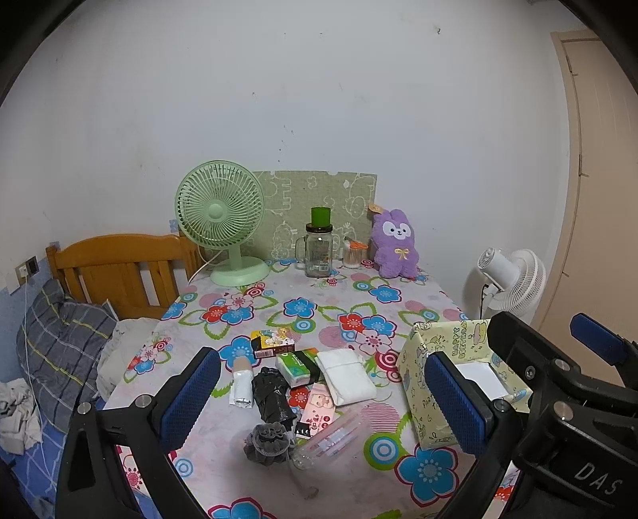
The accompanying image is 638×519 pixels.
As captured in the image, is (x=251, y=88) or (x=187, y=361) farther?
(x=251, y=88)

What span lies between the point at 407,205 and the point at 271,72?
61.7cm

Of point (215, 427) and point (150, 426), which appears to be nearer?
point (150, 426)

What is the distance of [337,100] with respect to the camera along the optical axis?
1.945 feet

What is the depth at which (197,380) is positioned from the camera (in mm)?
85

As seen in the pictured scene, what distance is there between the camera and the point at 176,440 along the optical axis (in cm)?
6.2

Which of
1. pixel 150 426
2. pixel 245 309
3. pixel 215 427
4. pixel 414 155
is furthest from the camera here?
pixel 414 155

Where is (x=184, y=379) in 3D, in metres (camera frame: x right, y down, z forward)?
(-0.054, 0.039, 0.080)

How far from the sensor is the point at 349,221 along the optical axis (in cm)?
76.9

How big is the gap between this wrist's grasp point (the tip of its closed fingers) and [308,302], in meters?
0.43

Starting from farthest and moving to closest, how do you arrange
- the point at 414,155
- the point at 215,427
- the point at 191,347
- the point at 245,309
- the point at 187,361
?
the point at 414,155
the point at 245,309
the point at 191,347
the point at 187,361
the point at 215,427

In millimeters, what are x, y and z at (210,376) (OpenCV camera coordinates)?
(-51, 45, 98)

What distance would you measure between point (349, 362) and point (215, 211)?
41.0cm

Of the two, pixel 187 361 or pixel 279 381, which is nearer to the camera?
pixel 279 381

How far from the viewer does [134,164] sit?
596 mm

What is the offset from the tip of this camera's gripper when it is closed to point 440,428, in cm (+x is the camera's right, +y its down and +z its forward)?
(12.8, 12.5, 7.4)

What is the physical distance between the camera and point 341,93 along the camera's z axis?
1.914 ft

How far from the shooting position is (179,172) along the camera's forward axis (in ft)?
2.10

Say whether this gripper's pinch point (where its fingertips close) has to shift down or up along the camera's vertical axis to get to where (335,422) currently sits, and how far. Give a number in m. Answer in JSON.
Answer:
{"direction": "down", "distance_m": 0.143}

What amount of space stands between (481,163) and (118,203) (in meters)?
1.35

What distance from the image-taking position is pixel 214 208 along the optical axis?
48.5 centimetres

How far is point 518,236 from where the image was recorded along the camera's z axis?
0.83 metres

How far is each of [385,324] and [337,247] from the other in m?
0.38

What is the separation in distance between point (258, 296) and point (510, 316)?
1.805 ft

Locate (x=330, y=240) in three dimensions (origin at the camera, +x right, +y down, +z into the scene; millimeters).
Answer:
(23, -103, 651)

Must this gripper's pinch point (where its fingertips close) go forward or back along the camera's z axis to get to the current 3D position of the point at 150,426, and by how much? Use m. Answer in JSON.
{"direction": "back", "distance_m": 0.077}

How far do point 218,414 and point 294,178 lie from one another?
0.65m
